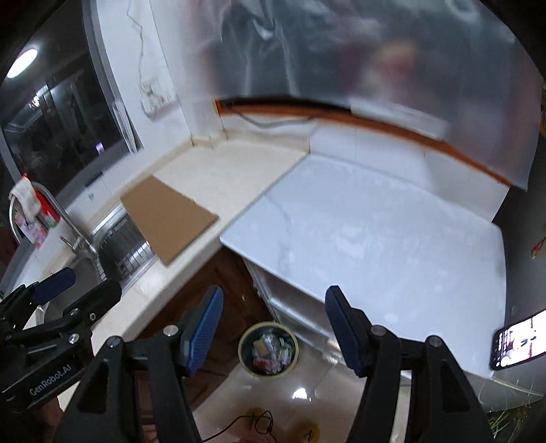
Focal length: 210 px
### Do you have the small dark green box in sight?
no

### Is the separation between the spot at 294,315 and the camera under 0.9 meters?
yes

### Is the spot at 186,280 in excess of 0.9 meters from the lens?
no

